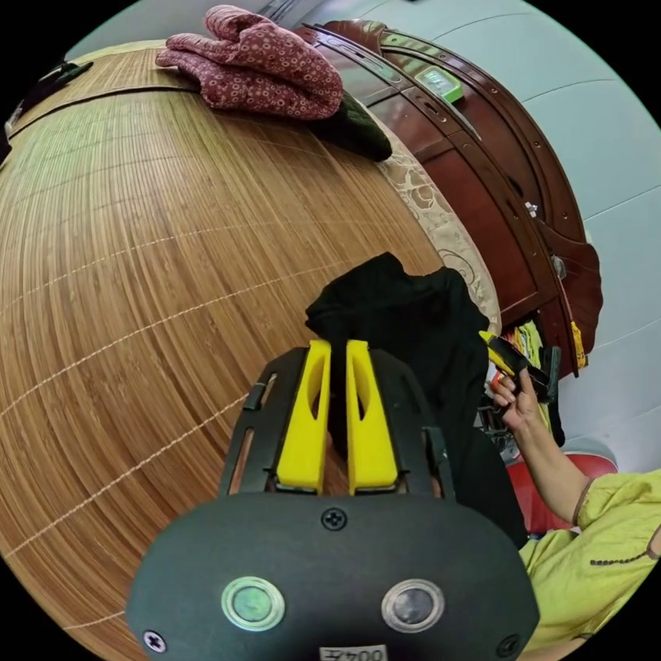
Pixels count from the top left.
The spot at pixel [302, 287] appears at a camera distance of 9.1 inches.
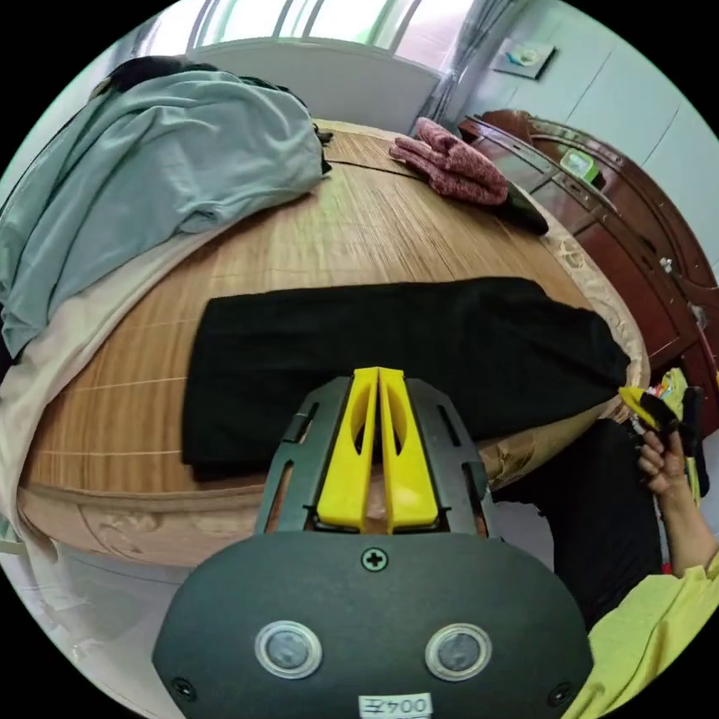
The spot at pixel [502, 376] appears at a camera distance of 11.6 inches.
